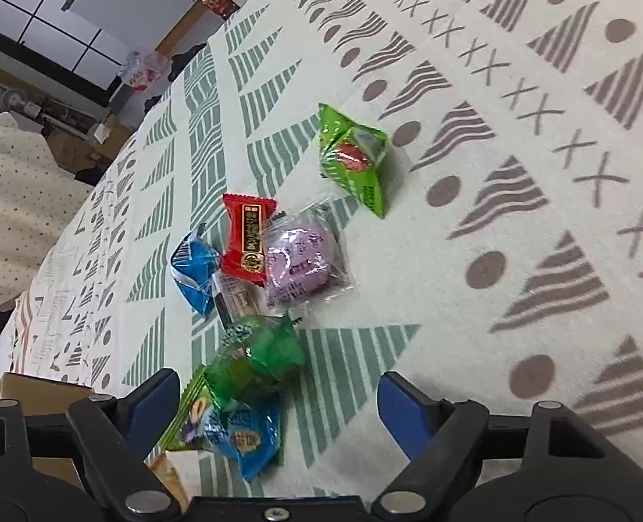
depth to the box at (44, 390) (centimetres): 25
range to the patterned cloth at (527, 150) (centimetres): 16
depth reading for the dark green packet at (259, 361) (centimetres): 17
proximity winner pixel (517, 327) vs pixel (199, 288): pixel (517, 327)
pixel (14, 361) observed depth (centimetres): 67
distance from camera to pixel (414, 304) (centimetres): 18
pixel (461, 67) vs pixel (502, 343) closest: pixel (502, 343)
